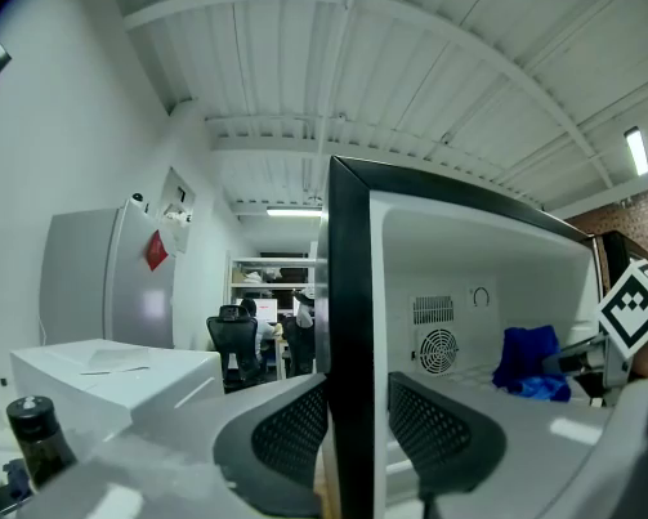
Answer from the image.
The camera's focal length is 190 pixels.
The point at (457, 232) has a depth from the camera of 12 centimeters.
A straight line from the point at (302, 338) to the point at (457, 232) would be 157 centimeters long.
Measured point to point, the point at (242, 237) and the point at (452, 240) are 415 centimeters apart.
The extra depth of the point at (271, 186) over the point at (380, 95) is 161 centimeters.
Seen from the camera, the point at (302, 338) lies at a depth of 151 centimeters.
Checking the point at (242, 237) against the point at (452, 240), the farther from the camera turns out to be the point at (242, 237).
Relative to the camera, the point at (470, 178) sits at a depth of 225 centimeters.
